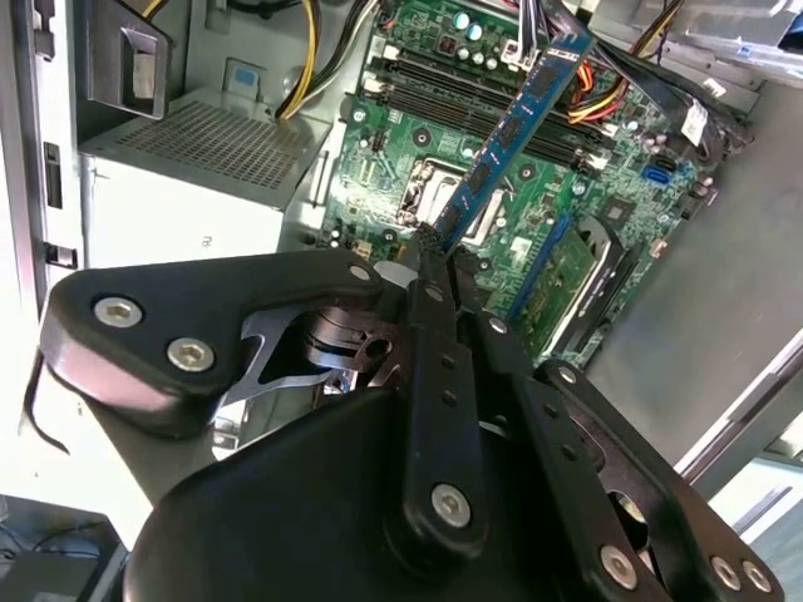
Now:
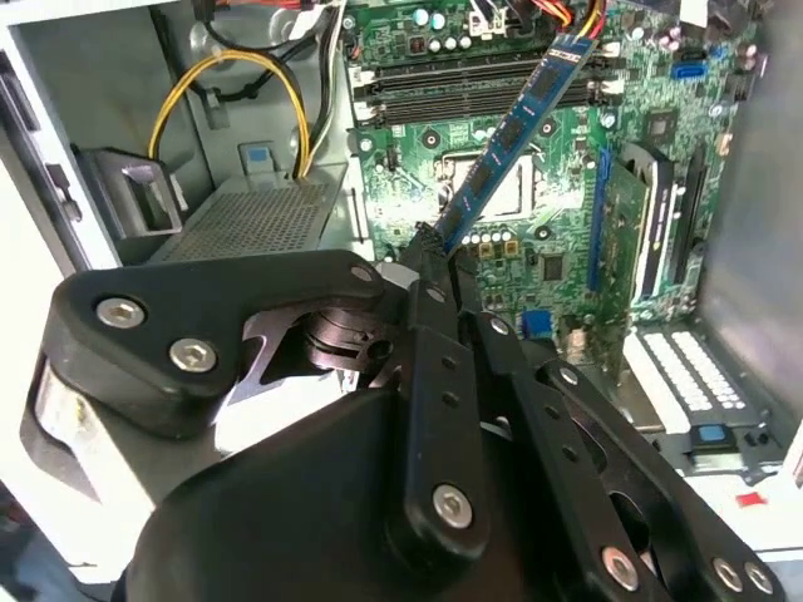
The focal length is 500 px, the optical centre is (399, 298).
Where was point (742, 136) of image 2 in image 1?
[673, 247]
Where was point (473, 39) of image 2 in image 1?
[500, 64]
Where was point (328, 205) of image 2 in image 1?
[307, 158]
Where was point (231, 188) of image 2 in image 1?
[205, 98]
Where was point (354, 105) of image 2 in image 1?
[364, 73]
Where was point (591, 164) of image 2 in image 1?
[550, 221]
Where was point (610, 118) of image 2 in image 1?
[581, 187]
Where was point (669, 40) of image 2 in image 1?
[653, 143]
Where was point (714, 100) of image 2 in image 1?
[665, 209]
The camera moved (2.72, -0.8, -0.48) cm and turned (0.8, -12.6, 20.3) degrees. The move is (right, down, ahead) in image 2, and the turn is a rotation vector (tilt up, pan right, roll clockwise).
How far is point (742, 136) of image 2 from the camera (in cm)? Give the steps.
Match in image 1: (673, 247)
Lens distortion: small
Without the rotation = (673, 247) rotated by (-0.8, 12.6, -20.3) degrees = (793, 119)
Parallax in x = 793 − 742 = 51 px
Pixels from centre = 793 − 399 = 394 px
Depth = (focal length × move right − pixels from centre × move ahead) / parallax = (500 × 2.72 − 394 × (-0.48)) / 51 = (1360 − (-189.12)) / 51 = 1549.12 / 51 = 30.4 cm
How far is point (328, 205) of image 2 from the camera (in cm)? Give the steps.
Match in image 1: (307, 158)
Lens distortion: small
Without the rotation = (307, 158) rotated by (-0.8, 12.6, -20.3) degrees = (376, 189)
Parallax in x = 376 − 328 = 48 px
Pixels from centre = 376 − 399 = -23 px
Depth = (focal length × move right − pixels from centre × move ahead) / parallax = (500 × 2.72 − (-23) × (-0.48)) / 48 = (1360 − 11.04) / 48 = 1348.96 / 48 = 28.1 cm
